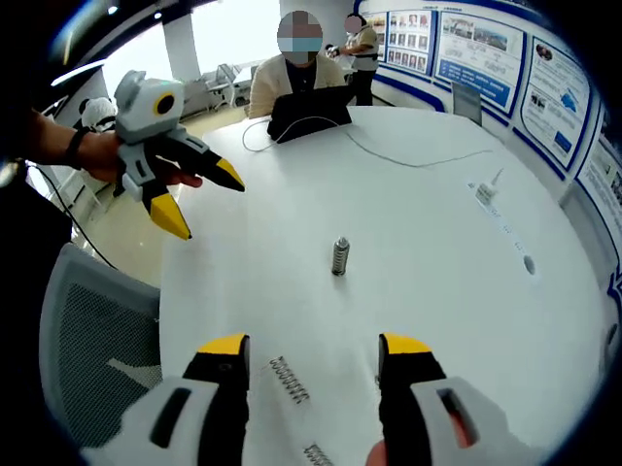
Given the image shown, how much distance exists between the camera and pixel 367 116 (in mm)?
525

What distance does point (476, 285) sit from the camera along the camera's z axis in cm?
20.8

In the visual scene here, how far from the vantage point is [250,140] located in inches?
17.66

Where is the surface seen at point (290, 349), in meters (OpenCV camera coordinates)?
(-0.025, 0.108, 0.183)

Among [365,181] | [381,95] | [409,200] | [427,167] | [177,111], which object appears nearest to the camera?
[177,111]

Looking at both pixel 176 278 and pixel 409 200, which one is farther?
pixel 409 200

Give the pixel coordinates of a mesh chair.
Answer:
[98,321]

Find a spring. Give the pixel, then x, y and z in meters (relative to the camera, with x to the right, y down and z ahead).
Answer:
[289,380], at (-0.025, 0.134, 0.162)

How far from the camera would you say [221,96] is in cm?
292.0

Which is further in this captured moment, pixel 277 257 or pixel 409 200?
pixel 409 200

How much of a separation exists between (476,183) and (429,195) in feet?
0.57

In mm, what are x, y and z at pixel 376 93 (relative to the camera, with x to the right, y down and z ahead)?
(1089, -2600, 2812)

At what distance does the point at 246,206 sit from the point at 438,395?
12.49 inches

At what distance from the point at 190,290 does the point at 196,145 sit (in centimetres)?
17.9

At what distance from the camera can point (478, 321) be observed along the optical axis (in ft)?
0.59

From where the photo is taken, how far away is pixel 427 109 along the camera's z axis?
1.98 meters

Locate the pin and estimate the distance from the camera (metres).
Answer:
(340, 256), 0.199 metres

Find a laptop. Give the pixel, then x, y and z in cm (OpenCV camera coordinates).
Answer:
(306, 116), at (-2.0, -29.6, 42.5)

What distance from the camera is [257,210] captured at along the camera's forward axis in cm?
29.8

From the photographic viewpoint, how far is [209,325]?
7.70 inches

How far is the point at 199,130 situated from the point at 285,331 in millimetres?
3307
